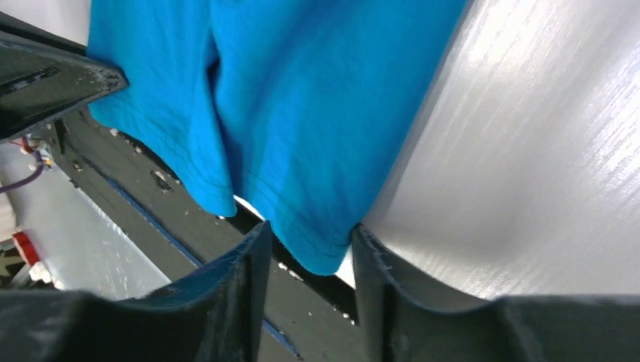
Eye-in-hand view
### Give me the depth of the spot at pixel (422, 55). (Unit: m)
0.100m.

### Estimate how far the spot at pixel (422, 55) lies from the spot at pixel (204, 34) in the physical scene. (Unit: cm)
9.9cm.

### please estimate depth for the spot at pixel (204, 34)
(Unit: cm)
14.5cm.

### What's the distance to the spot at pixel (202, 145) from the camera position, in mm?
161mm.

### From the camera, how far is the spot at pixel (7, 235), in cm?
67.8cm.

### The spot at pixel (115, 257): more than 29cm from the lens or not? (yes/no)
Yes.

